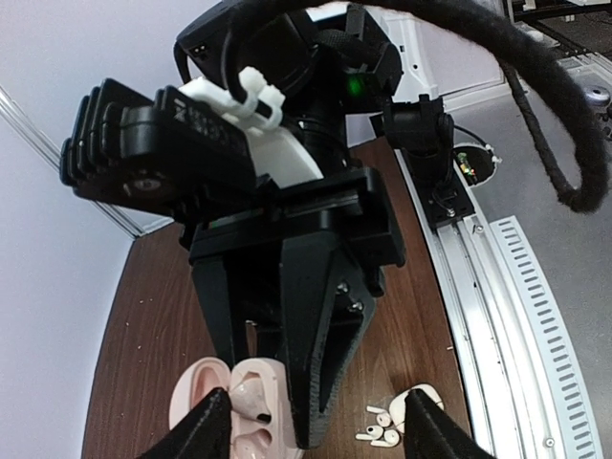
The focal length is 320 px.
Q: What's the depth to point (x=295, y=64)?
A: 15.1 centimeters.
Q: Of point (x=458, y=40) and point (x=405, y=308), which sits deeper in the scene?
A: Point (x=458, y=40).
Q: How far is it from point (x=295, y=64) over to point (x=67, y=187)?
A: 80.1 centimeters.
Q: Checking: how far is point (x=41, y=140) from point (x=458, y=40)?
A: 95.7 centimeters.
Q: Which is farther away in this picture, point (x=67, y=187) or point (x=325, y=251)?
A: Point (x=67, y=187).
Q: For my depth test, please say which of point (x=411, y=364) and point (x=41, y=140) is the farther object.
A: Point (x=41, y=140).
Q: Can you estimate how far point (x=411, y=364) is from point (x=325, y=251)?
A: 28.1 centimeters.
